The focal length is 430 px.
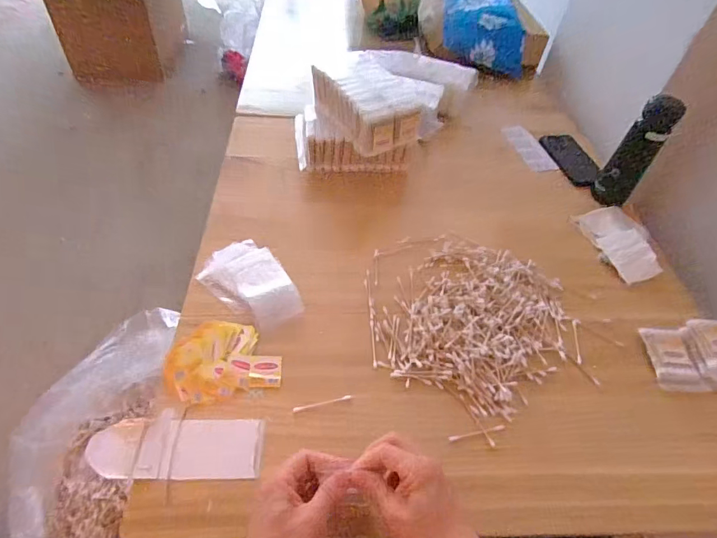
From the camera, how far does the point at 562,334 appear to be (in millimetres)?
581

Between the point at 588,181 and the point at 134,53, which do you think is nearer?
the point at 588,181

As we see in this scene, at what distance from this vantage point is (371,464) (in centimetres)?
38.5

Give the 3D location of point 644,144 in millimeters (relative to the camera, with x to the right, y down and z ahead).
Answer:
(447, -194, 673)

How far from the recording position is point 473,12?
1.013 metres

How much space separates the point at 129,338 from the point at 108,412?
151mm

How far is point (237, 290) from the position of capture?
1.926 ft

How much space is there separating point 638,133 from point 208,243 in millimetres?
687

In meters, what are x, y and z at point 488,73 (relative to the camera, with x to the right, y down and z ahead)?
(0.312, -0.468, 1.030)

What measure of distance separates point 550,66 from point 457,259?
757 millimetres

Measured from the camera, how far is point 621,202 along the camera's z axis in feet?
2.415

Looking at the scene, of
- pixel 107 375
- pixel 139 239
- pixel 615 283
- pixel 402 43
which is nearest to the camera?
pixel 615 283

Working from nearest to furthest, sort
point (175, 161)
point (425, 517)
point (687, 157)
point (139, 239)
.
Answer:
1. point (425, 517)
2. point (687, 157)
3. point (139, 239)
4. point (175, 161)

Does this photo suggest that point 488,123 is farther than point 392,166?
Yes

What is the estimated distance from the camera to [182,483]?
0.447m

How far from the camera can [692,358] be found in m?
0.539

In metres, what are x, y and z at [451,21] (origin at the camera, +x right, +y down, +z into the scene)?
(0.226, -0.603, 1.048)

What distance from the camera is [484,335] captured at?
0.554 metres

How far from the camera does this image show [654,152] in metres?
0.674

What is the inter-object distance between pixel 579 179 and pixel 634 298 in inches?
10.50

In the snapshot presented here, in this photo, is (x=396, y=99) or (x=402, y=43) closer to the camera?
(x=396, y=99)

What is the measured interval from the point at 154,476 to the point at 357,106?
0.566m

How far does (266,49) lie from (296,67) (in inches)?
4.65
